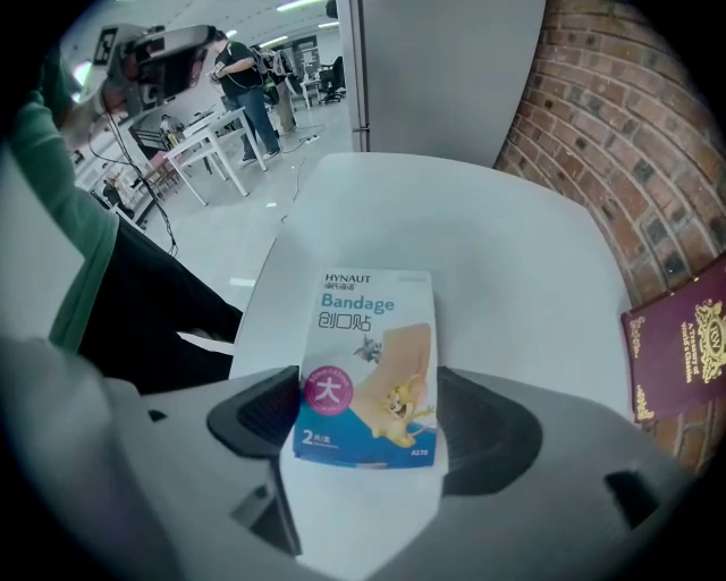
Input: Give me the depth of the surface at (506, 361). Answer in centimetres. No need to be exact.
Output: about 12 cm
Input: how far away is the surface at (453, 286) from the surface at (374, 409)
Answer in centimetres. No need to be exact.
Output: about 12 cm
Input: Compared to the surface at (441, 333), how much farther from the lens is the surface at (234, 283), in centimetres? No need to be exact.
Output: about 90 cm
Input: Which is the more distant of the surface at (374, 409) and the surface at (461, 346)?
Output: the surface at (461, 346)
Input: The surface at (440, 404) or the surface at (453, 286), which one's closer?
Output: the surface at (440, 404)
